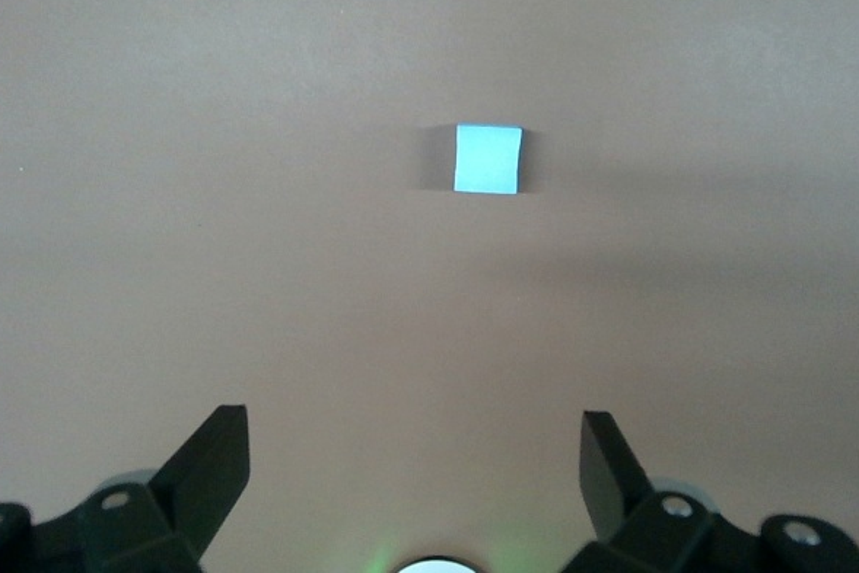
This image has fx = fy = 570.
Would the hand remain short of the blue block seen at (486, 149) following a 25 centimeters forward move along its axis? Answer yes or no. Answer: yes
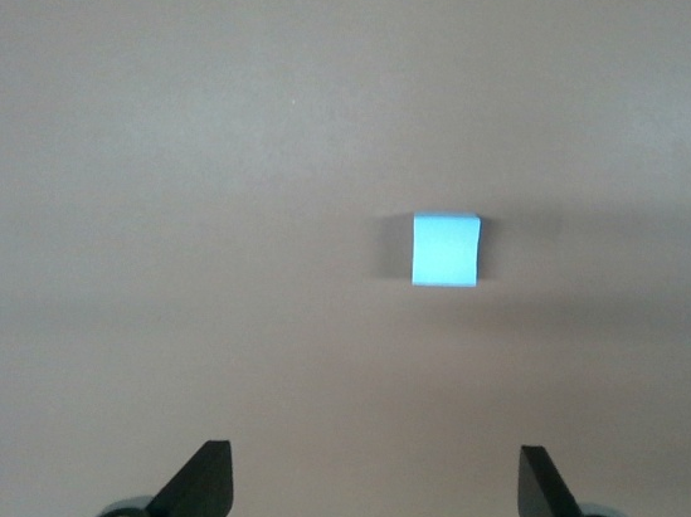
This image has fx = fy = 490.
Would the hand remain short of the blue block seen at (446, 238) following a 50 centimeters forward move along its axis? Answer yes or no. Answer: no
